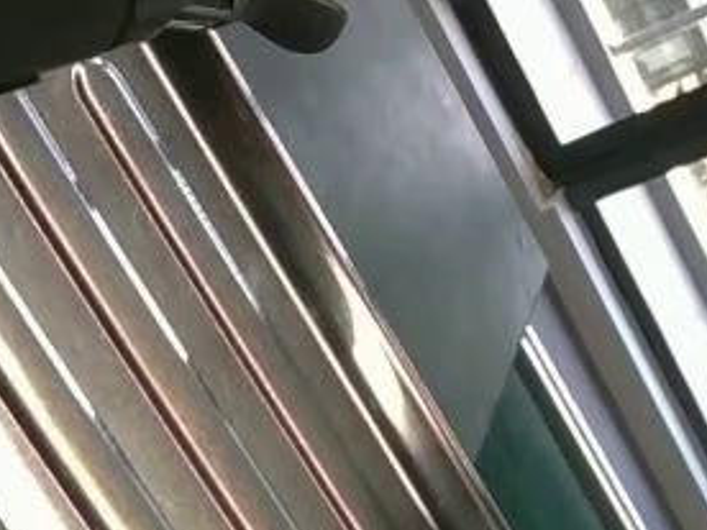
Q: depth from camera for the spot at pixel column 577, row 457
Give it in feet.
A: 3.0
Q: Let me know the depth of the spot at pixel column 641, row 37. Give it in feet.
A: 8.6
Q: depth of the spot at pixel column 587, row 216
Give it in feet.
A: 9.3
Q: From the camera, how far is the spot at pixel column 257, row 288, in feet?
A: 1.3
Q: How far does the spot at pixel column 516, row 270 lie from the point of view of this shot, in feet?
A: 2.6
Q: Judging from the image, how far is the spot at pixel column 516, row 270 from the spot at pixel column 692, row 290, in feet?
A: 7.3
